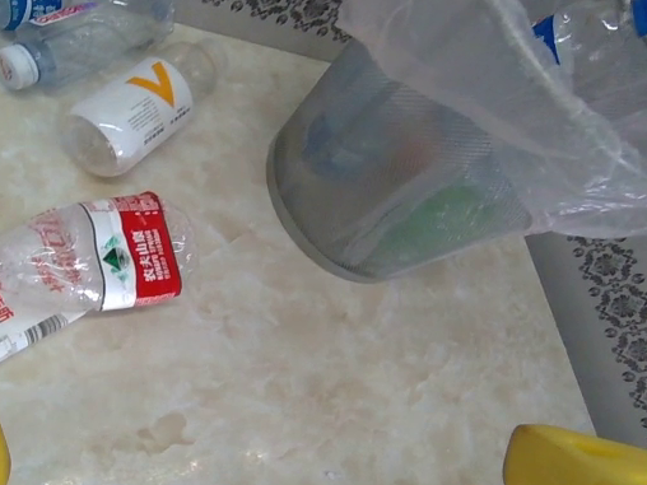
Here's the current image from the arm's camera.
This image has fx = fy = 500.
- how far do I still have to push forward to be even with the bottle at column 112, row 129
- 326mm
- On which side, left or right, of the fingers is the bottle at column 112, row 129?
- Left
